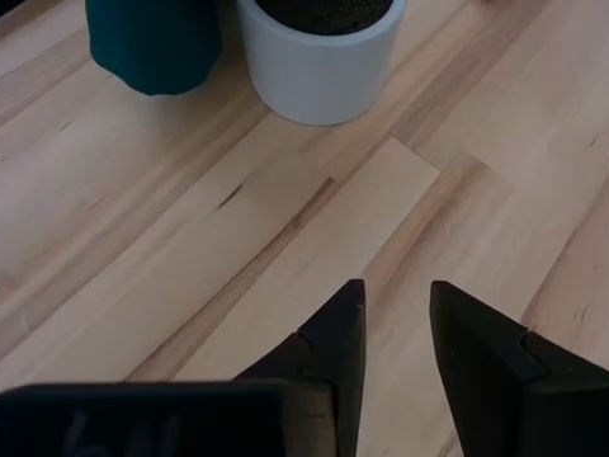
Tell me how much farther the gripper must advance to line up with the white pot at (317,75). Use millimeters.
Roughly 145 mm.
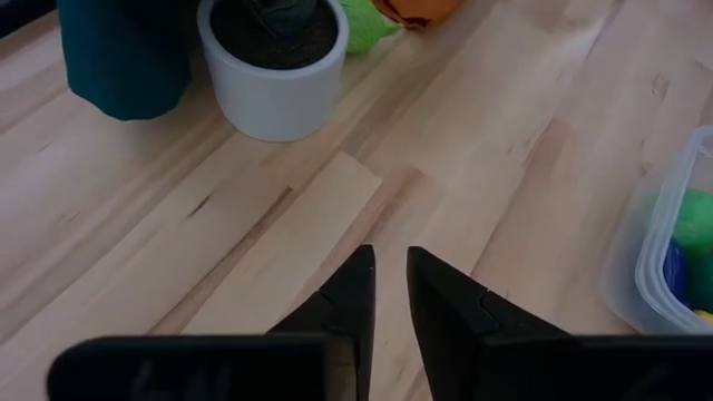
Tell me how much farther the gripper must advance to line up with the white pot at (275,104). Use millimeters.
Roughly 146 mm.
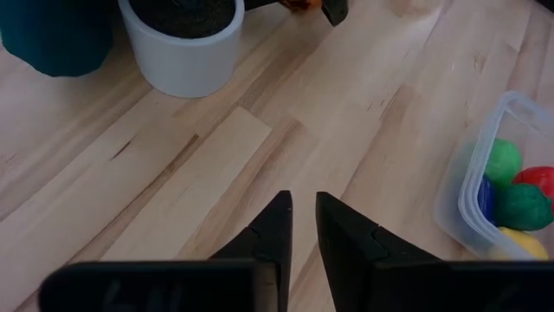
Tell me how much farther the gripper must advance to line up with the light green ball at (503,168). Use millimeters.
Roughly 168 mm.
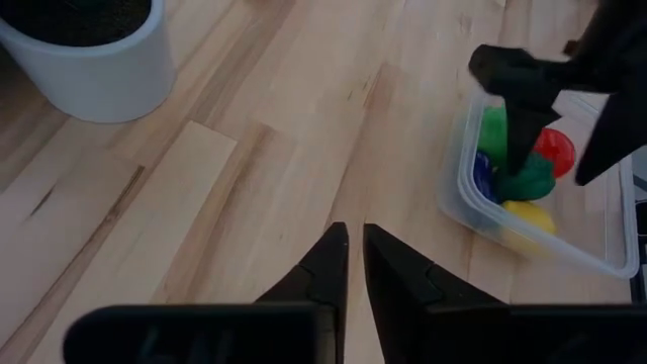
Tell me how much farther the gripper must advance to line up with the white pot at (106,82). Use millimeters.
Roughly 117 mm.
